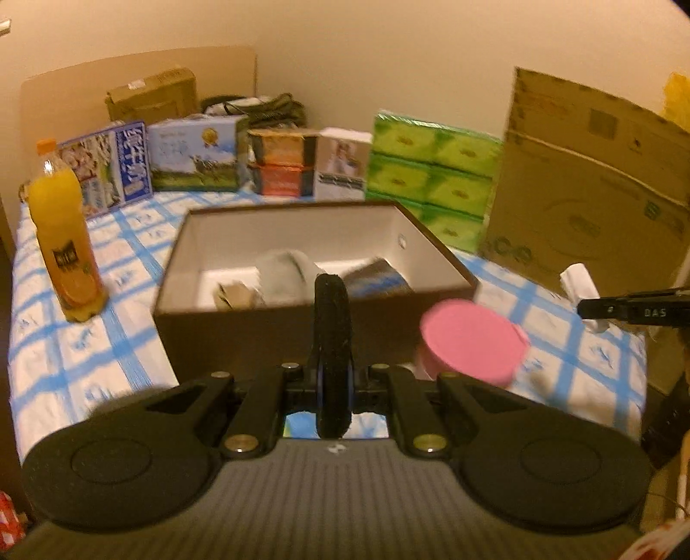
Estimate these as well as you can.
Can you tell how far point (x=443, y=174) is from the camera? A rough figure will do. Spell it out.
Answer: six hundred two millimetres
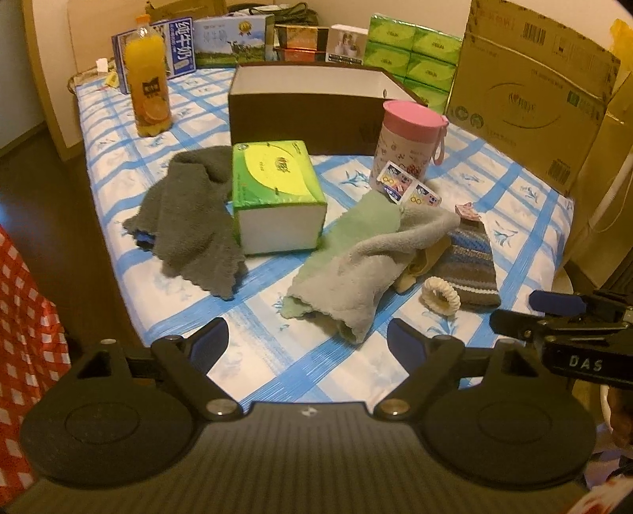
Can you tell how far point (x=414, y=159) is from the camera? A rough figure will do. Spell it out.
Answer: three hundred eighty-five millimetres
